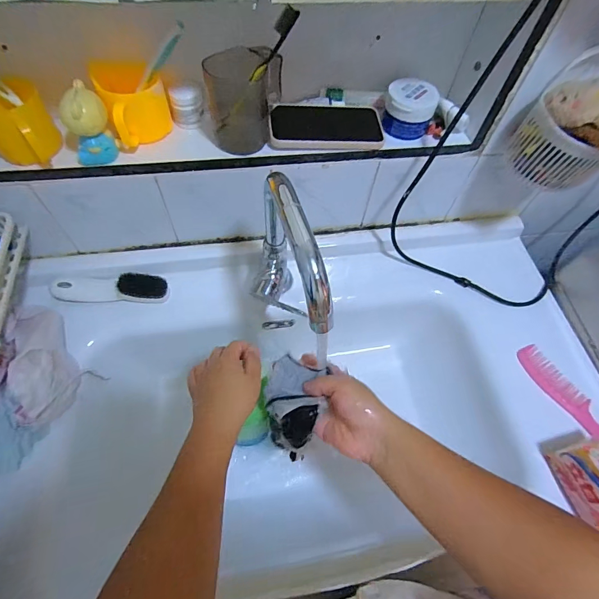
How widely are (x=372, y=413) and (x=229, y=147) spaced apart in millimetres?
366

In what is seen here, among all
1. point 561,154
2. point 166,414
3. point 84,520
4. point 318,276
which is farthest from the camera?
point 166,414

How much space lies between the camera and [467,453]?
1.765 ft

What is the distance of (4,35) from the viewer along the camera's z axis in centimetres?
40.5

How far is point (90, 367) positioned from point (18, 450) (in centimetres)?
12.3

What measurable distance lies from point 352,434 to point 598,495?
30.0 centimetres

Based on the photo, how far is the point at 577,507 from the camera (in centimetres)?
43.3

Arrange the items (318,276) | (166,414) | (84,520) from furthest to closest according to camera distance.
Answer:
(166,414) > (84,520) > (318,276)

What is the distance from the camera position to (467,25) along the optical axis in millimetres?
475

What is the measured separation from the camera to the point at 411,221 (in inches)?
24.10

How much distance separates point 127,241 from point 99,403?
246 mm

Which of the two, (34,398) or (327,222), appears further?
(327,222)

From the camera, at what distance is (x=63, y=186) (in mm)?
466

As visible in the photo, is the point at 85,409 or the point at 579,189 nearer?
the point at 85,409

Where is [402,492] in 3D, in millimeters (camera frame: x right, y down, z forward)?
(92, 173, 323)

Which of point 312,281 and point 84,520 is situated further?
point 84,520

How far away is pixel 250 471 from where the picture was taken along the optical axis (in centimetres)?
57.0

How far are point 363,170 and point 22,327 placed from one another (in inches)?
19.75

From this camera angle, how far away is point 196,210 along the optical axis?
1.741ft

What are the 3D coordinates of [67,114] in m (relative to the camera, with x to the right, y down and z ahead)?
(-0.250, -0.198, 0.388)

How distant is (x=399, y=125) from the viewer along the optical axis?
0.489m

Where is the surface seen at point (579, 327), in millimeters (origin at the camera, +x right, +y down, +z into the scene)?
(429, 43, 552)

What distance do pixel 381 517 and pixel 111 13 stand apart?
74.4 cm
